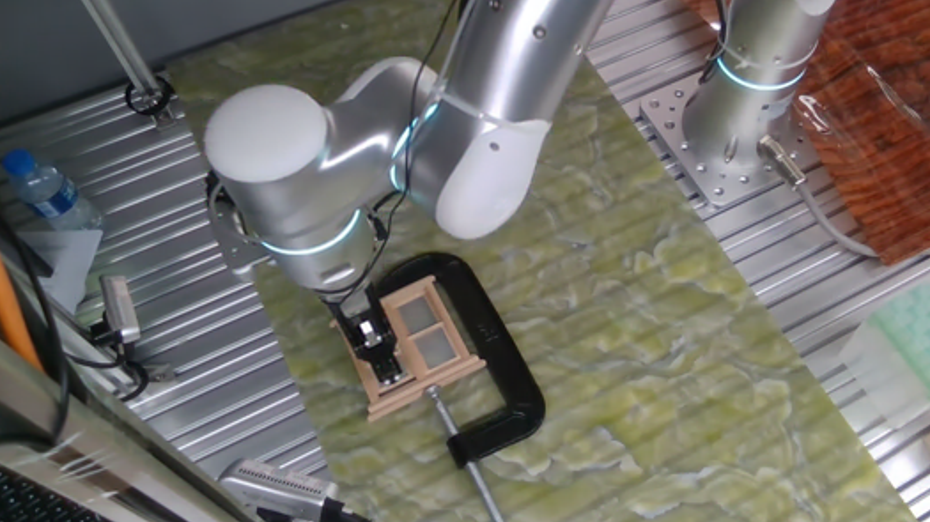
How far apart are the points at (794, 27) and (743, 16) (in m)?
0.066
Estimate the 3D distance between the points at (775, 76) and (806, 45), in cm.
5.7
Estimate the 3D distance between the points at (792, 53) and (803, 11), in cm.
7.4
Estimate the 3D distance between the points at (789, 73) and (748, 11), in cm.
11.0
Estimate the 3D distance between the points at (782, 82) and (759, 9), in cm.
12.3
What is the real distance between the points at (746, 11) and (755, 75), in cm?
9.2
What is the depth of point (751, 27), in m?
1.010
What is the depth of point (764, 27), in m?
0.999
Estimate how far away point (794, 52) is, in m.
1.028
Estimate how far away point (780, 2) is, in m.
0.961
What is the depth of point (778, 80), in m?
1.071
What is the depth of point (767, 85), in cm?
107.9
